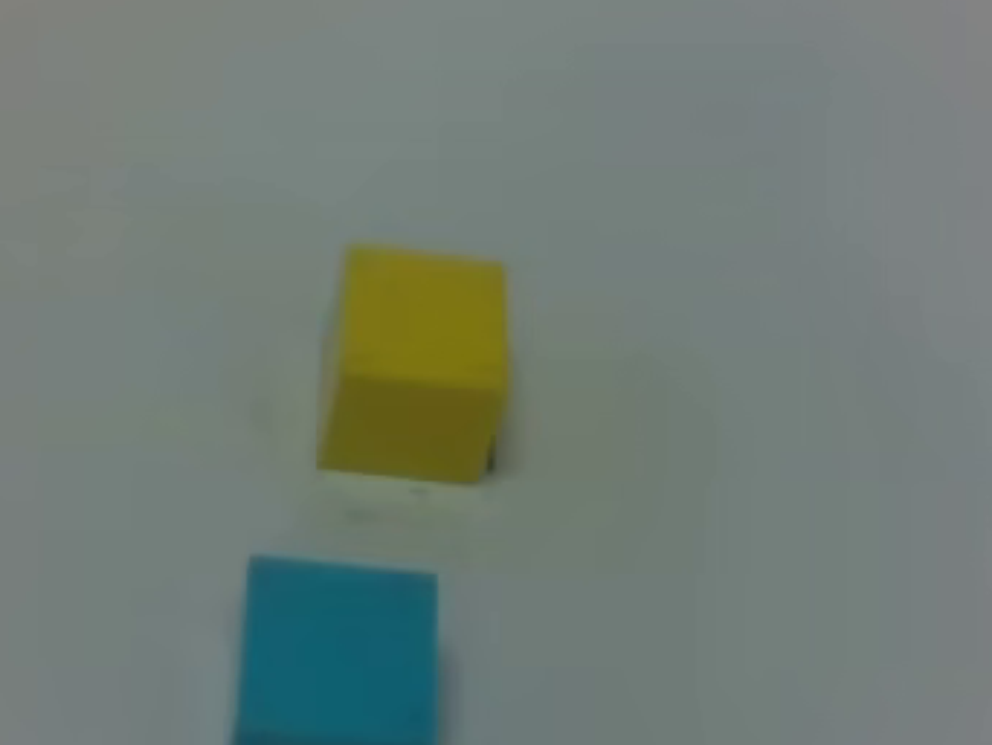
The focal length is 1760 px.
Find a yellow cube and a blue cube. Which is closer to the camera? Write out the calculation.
Yellow cube: at (419, 369), depth ~ 40.6 cm
Blue cube: at (335, 711), depth ~ 35.3 cm
Depths: 35.3 < 40.6
Closer: blue cube
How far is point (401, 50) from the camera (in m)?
0.533
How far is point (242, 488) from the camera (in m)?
0.427
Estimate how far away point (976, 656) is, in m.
0.437
